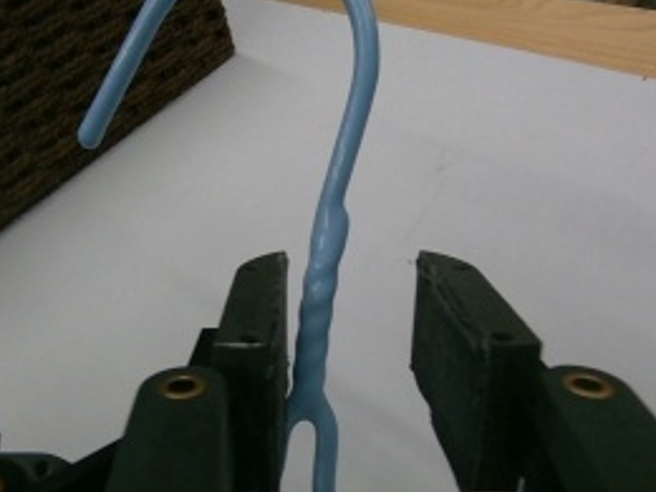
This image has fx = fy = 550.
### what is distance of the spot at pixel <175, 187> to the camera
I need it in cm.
27.3 cm

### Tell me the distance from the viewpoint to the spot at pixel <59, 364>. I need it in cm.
21.3 cm

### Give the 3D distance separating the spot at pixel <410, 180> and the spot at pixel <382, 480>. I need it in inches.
5.1 in

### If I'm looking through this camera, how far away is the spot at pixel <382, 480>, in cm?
16.2 cm

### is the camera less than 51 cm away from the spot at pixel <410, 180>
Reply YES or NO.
YES

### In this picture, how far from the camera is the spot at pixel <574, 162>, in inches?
9.2 in

